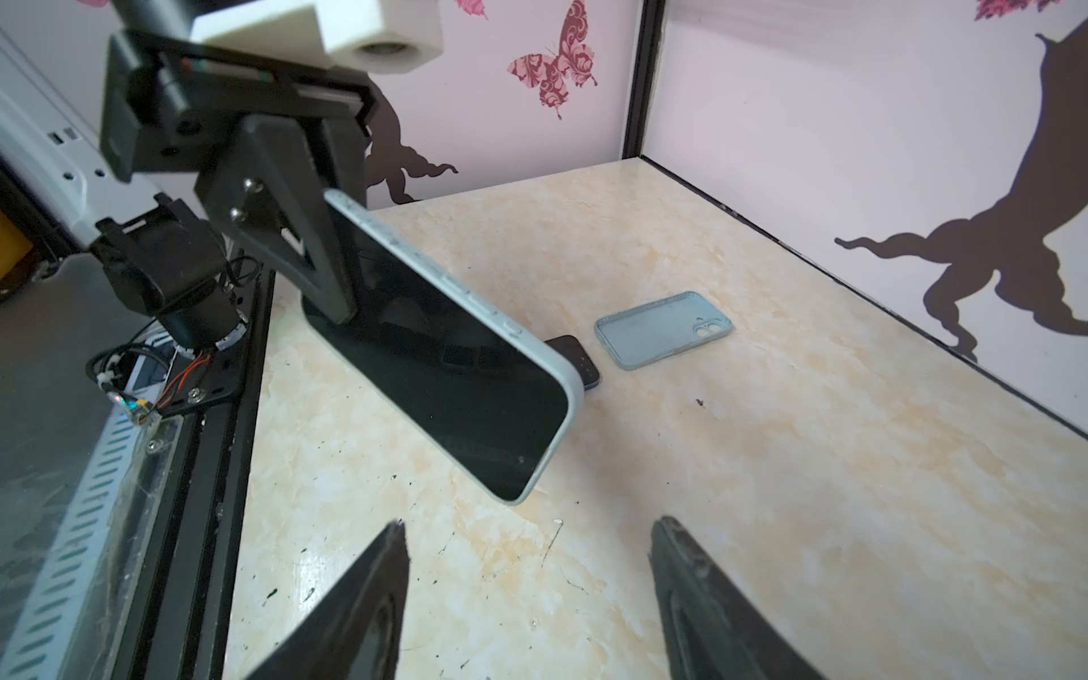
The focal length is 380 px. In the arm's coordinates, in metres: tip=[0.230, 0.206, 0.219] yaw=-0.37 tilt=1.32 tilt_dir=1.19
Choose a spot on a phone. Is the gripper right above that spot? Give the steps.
Phone: pixel (465, 377)
Spot straight below the gripper: below the picture
Error right in the picture ≈ -0.024 m
Error up in the picture ≈ 0.064 m
Picture right, in the arm's axes = (cos(yaw), sin(yaw)) = (cos(-0.37), sin(-0.37)) = (0.932, -0.362)
Picture up, in the arm's axes = (-sin(yaw), cos(yaw)) = (0.362, 0.932)
Move = error right · picture right + error up · picture up = -0.024 · (0.932, -0.362) + 0.064 · (0.362, 0.932) = (0.001, 0.068) m
Goal = tip + move = (0.230, 0.206) + (0.001, 0.068) = (0.231, 0.274) m
Length of the move = √(0.001² + 0.068²) = 0.068 m
Lined up (within 0.02 m)? 0.068 ≥ 0.02, so no
